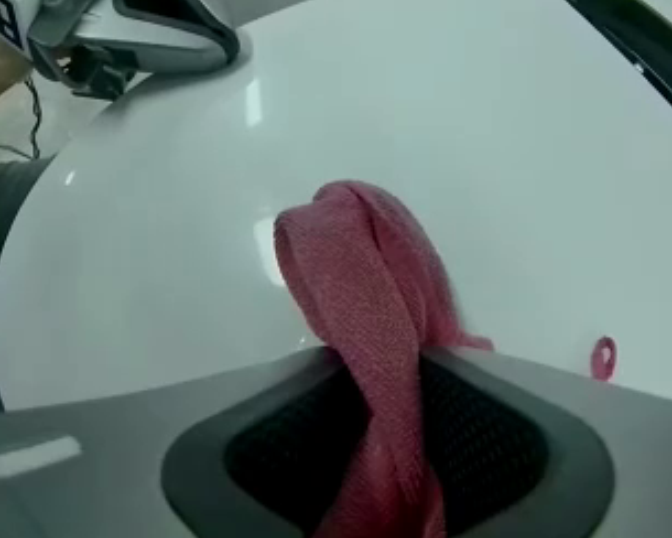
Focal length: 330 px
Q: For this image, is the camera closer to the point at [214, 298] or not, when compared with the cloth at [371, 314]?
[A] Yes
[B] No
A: B
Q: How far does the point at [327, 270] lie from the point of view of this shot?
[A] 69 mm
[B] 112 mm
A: B
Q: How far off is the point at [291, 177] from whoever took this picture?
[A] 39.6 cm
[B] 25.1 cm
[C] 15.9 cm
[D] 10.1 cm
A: C
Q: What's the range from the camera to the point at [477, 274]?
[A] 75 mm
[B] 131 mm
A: B
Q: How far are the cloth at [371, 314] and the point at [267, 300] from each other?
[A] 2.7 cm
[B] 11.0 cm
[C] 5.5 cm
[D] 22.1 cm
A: C
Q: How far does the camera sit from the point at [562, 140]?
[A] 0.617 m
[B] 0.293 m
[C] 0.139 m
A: C
